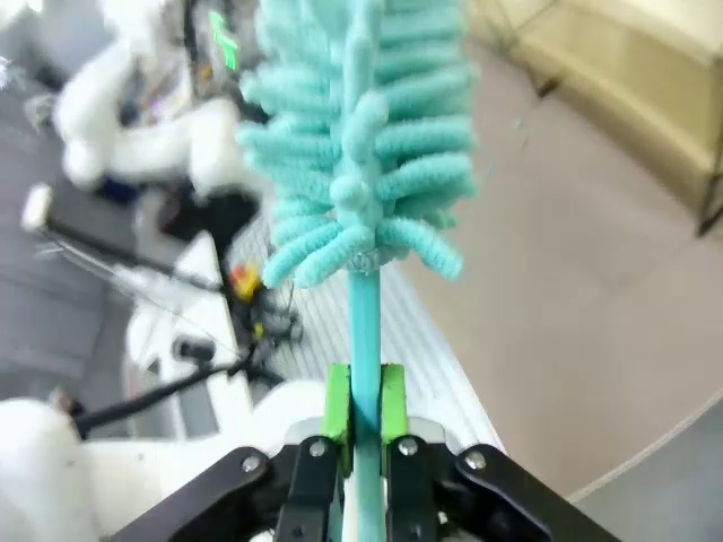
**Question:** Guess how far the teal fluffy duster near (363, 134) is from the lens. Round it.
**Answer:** Measured from the camera, the teal fluffy duster near (363, 134) is 10 cm away.

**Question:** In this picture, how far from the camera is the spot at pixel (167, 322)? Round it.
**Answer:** The photo places the spot at pixel (167, 322) at a depth of 126 cm.

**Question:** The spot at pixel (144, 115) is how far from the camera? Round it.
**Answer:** In camera coordinates, the spot at pixel (144, 115) has a depth of 239 cm.

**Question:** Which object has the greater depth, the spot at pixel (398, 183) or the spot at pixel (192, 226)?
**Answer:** Between the spot at pixel (398, 183) and the spot at pixel (192, 226), the object deeper in the scene is the spot at pixel (192, 226).

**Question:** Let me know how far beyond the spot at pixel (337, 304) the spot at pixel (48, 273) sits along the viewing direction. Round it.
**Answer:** Along the optical axis, the spot at pixel (48, 273) is offset behind the spot at pixel (337, 304) by 217 cm.

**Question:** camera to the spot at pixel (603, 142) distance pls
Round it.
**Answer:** From where the picture was taken, the spot at pixel (603, 142) is about 57 cm away.

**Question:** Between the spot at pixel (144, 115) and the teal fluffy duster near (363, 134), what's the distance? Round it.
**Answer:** Straight-line distance, the spot at pixel (144, 115) to the teal fluffy duster near (363, 134): 296 cm.

